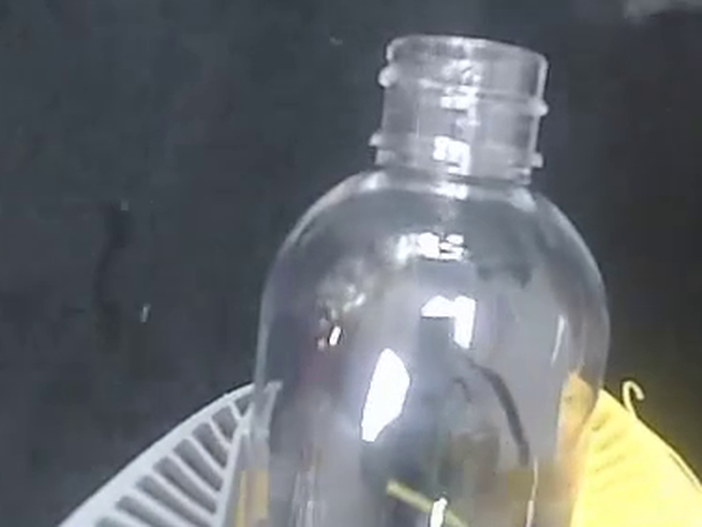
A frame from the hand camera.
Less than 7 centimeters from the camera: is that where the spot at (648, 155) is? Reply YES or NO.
NO
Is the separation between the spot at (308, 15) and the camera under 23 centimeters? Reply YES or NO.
YES
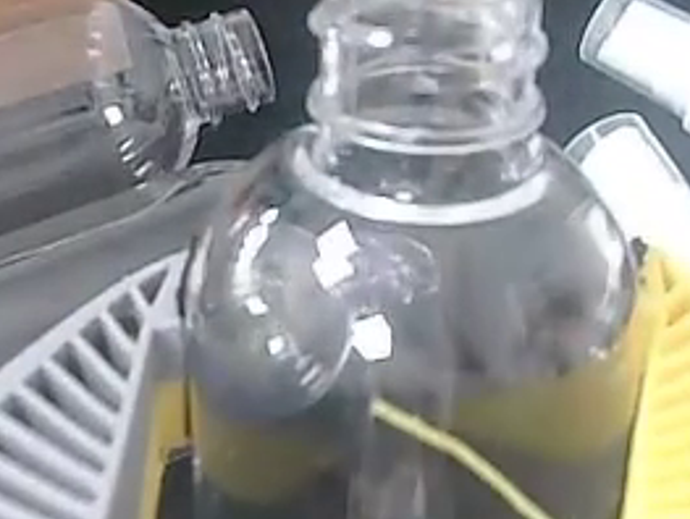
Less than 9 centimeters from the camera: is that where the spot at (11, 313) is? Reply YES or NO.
NO
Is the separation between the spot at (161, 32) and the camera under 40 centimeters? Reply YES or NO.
YES
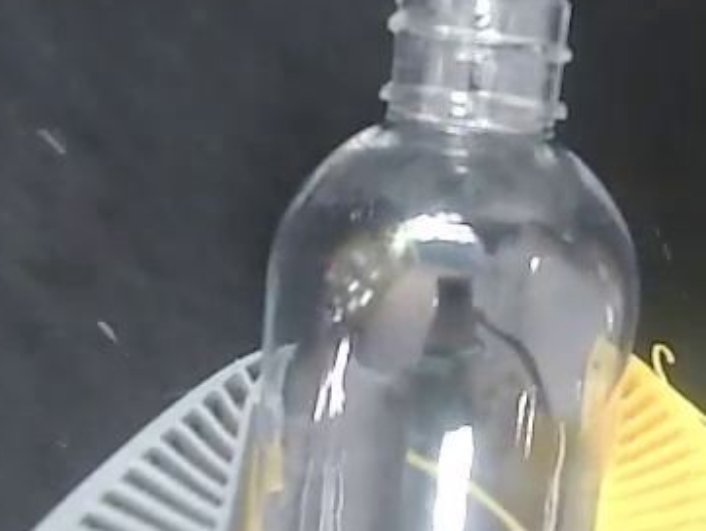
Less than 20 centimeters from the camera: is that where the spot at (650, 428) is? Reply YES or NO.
YES
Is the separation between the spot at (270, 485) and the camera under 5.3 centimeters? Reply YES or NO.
NO
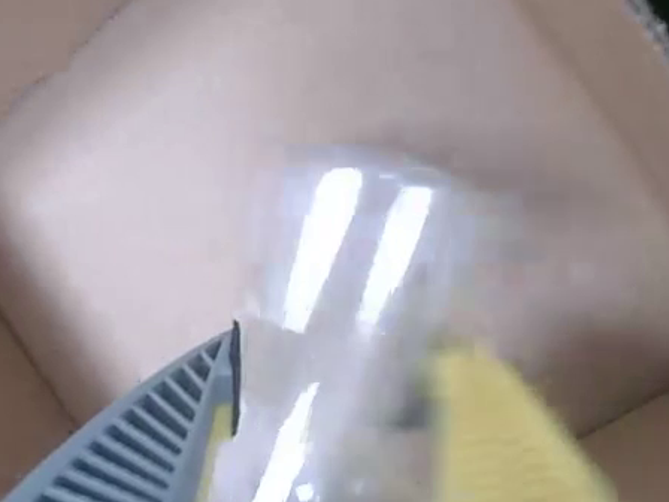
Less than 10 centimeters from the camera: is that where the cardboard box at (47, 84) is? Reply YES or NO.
NO
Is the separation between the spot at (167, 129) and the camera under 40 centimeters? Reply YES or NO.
YES
